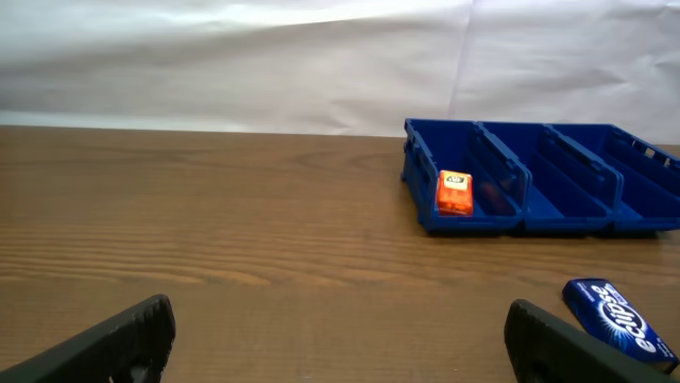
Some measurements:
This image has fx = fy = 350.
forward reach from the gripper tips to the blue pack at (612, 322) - 5.4 in
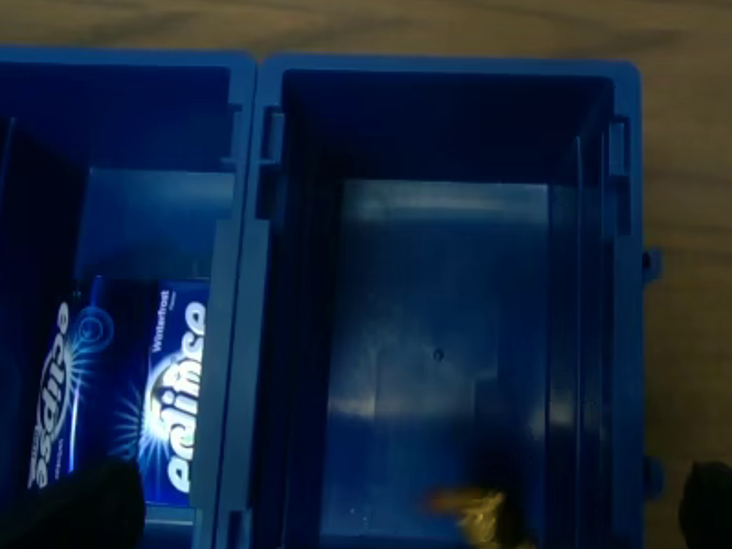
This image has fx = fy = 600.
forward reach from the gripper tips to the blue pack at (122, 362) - 3.3 in
